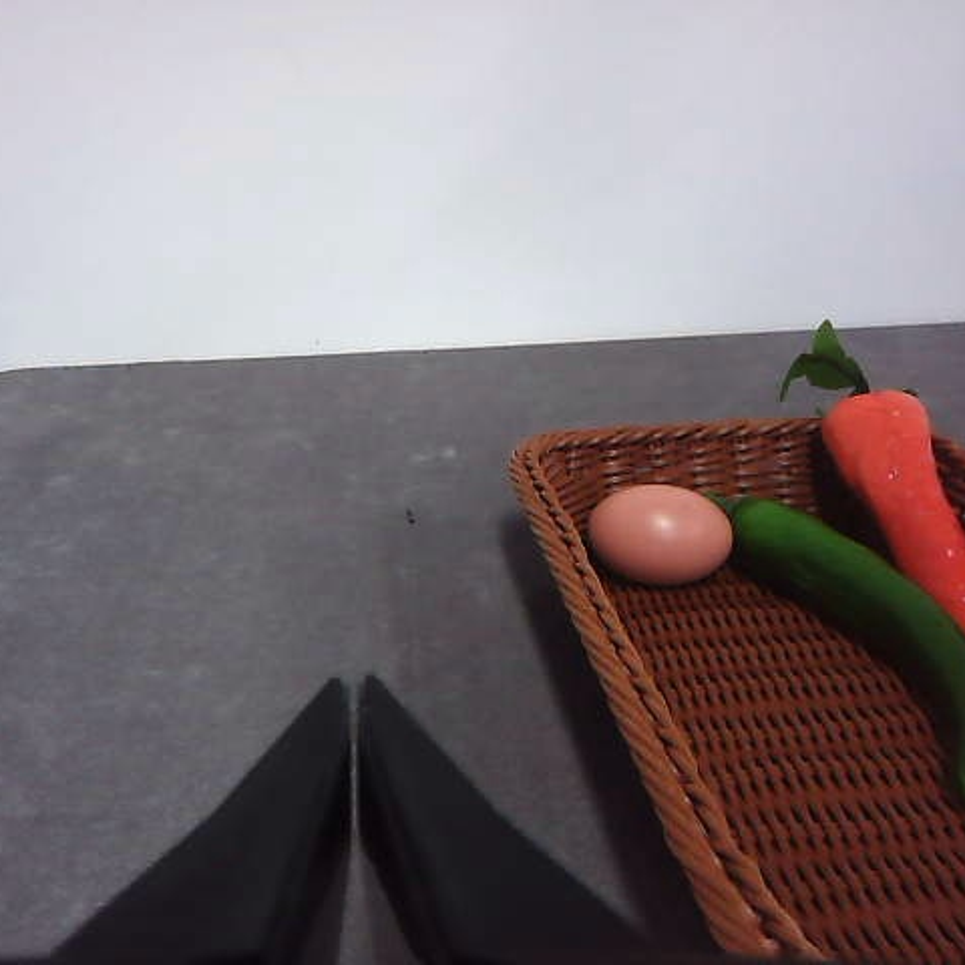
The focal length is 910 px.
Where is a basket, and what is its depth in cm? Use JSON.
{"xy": [789, 758], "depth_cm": 32.5}
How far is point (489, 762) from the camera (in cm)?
34.7
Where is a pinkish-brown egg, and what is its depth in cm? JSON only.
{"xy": [658, 533], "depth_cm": 40.9}
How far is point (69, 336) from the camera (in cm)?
77.6
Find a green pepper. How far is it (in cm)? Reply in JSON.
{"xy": [785, 543], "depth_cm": 40.1}
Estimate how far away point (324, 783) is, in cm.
9.2
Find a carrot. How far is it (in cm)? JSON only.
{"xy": [877, 441], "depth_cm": 41.0}
